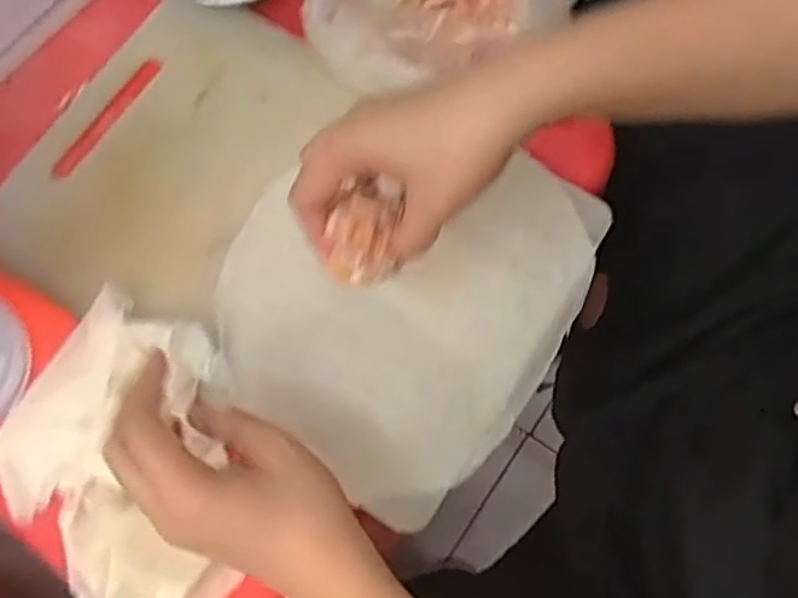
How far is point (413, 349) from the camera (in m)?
0.52
